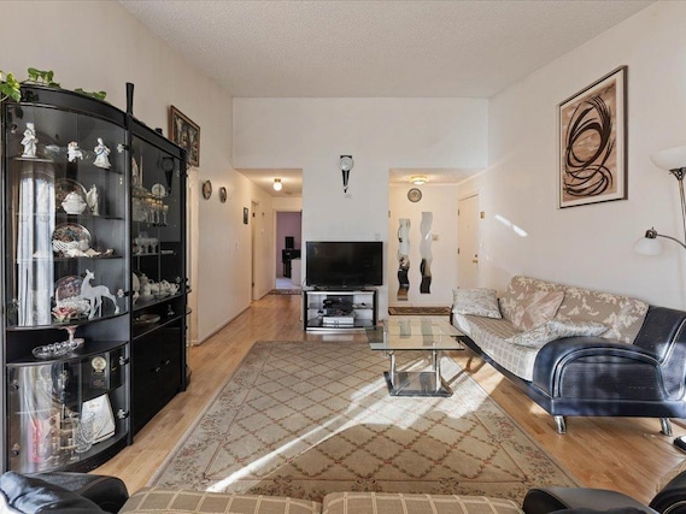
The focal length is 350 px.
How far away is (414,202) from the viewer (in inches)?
266

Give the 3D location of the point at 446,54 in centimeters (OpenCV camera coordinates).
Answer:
(113, -221, 388)

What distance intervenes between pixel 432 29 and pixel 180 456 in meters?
4.01

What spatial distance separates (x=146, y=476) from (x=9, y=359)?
94 centimetres

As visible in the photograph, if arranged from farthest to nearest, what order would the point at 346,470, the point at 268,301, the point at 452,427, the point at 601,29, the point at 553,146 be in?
the point at 268,301 → the point at 553,146 → the point at 601,29 → the point at 452,427 → the point at 346,470

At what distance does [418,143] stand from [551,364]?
12.5ft

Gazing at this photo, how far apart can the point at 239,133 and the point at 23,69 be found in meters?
3.41

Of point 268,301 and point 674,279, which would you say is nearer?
point 674,279

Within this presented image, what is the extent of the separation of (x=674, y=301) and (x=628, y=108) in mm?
1606

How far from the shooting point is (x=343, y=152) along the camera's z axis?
5.28 metres

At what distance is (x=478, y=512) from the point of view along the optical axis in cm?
85

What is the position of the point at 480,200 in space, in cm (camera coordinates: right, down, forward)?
(219, -91, 570)

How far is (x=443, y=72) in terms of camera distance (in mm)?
4370

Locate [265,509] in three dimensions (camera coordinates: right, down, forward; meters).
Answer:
(-0.19, 0.63, 0.87)

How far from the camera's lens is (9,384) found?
1.73 meters

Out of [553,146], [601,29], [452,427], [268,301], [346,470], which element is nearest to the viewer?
[346,470]

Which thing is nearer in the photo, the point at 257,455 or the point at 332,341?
the point at 257,455

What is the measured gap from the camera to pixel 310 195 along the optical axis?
17.3ft

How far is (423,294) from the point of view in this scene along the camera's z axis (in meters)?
6.78

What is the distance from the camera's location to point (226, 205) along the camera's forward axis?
201 inches

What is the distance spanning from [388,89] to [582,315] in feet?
12.0

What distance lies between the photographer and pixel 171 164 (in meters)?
2.85

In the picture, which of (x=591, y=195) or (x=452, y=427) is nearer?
(x=452, y=427)
